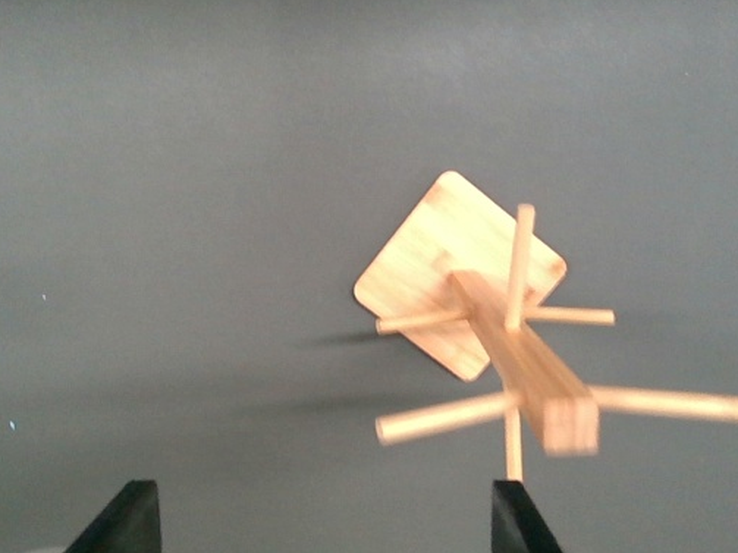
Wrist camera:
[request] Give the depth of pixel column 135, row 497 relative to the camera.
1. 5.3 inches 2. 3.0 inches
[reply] 1.
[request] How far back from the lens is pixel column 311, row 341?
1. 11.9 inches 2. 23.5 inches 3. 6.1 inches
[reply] 2.
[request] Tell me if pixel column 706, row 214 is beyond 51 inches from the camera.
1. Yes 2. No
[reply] 2.
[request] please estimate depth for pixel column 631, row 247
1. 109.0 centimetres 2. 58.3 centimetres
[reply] 2.
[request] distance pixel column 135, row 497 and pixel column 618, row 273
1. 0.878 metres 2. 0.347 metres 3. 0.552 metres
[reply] 3.
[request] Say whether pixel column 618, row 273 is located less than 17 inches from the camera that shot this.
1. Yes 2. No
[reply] 2.
